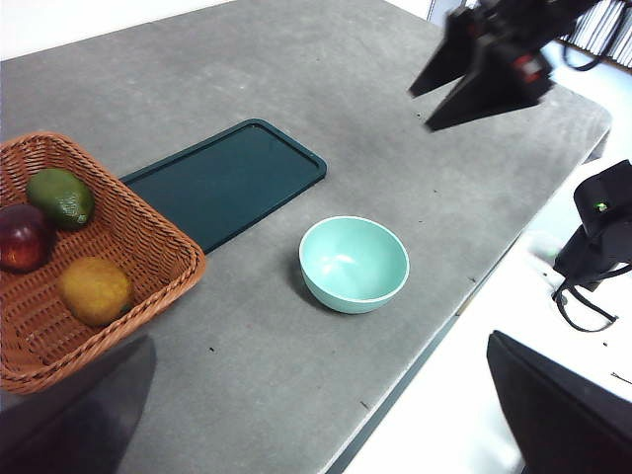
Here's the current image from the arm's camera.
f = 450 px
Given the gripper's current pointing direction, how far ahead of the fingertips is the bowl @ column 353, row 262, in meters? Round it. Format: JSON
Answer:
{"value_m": 0.38}
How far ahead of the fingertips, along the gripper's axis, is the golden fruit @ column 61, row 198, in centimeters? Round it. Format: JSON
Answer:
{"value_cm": 35}
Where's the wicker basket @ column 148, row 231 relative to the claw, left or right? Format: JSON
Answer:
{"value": "left"}
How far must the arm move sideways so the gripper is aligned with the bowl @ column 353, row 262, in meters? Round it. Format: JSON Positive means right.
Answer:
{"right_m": 0.03}
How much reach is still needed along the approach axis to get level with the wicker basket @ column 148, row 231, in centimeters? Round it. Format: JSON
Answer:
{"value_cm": 34}
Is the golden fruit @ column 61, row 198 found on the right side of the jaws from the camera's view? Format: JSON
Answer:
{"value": false}
